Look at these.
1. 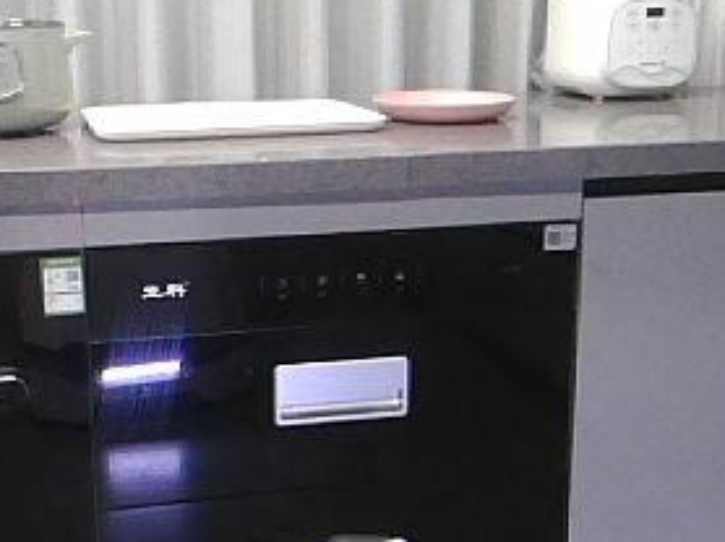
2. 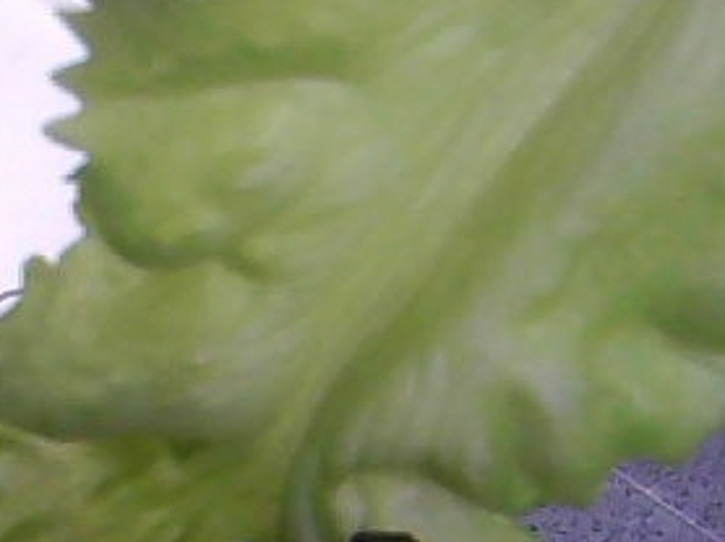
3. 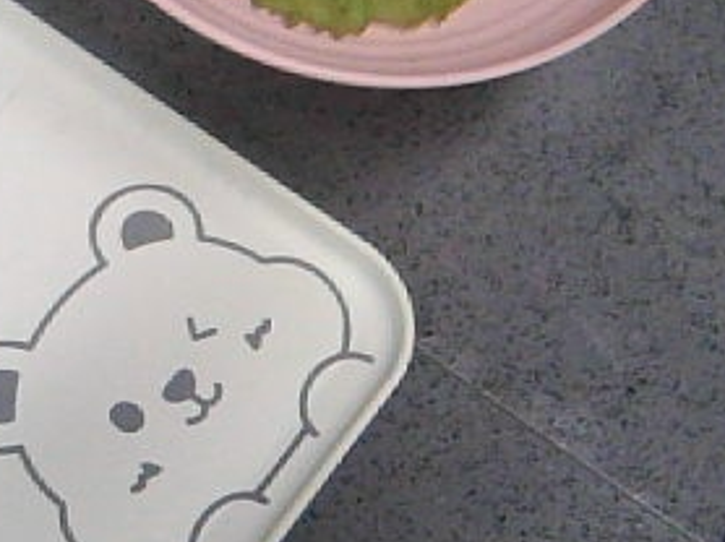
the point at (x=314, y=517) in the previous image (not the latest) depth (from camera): 0.4 feet.
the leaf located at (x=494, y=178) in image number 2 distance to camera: 0.4 feet.
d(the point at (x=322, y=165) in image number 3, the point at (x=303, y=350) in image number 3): 0.2 feet.
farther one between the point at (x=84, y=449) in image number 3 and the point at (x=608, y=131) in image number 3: The point at (x=608, y=131) in image number 3.
